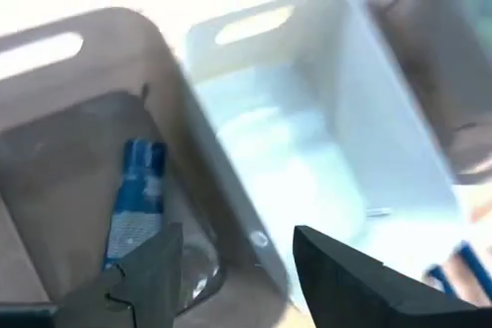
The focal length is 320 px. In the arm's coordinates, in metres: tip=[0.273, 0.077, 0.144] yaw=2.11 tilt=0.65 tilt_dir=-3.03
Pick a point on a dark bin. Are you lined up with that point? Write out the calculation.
Dark bin: pixel (39, 129)
Spot straight below the gripper: (167, 249)
Offset right in the picture ≈ -0.097 m
Offset up in the picture ≈ 0.085 m
Picture right, in the arm's axes = (cos(yaw), sin(yaw)) = (cos(2.11), sin(2.11)) = (-0.513, 0.858)
Picture up, in the arm's axes = (-sin(yaw), cos(yaw)) = (-0.858, -0.513)
Move = offset right × picture right + offset up × picture up = -0.097 × (-0.513, 0.858) + 0.085 × (-0.858, -0.513) = (-0.023, -0.127) m
Goal = tip + move = (0.273, 0.077) + (-0.023, -0.127) = (0.250, -0.050) m
Distance to move = √((-0.023)² + (-0.127)²) = 0.129 m
Lined up (within 0.02 m)? 0.129 ≥ 0.02, so no
